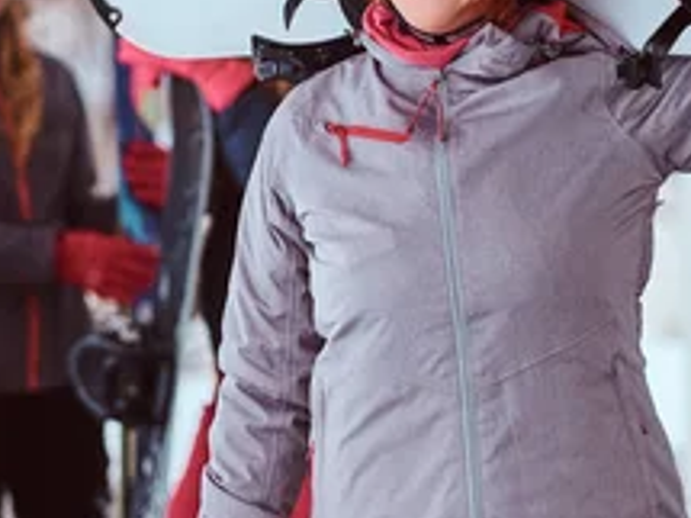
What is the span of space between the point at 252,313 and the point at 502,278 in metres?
0.41

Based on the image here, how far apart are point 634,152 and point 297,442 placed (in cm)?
48

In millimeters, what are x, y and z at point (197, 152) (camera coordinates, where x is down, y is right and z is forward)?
(-168, -235, 8968)

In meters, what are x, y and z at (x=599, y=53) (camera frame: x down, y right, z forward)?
(-0.21, 0.26, 5.73)

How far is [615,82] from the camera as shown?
223 inches

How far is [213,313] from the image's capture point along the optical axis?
9.12 m

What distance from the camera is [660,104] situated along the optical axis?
18.5ft

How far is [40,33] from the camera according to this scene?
28.4 metres

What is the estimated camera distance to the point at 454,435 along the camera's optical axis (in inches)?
214

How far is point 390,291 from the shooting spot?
18.0ft

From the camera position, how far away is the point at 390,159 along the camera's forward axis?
5.57m

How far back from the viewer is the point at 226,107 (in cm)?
884

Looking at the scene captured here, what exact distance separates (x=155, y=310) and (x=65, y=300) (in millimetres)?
979

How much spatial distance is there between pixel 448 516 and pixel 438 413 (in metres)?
0.10

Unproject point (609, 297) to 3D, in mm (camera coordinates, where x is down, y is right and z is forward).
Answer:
(38, 259, 5556)

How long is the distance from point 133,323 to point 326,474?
367cm

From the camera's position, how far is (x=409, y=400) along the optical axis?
549cm
